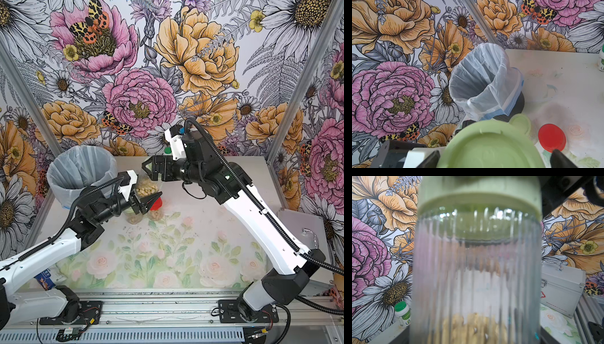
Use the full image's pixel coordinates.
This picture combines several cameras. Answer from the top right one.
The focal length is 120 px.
In the gripper's forward direction, the gap from the tips to the green lid at pixel 521,123 measures 23.1 centimeters.
Along the tool axis, the red lid at pixel 551,139 sits beyond the tool tip by 16.7 centimeters.
Lining my fingers up with the green lid at pixel 521,123 takes a sideways move of 8.0 centimeters to the right.
The red lid at pixel 551,139 is positioned to the gripper's right.
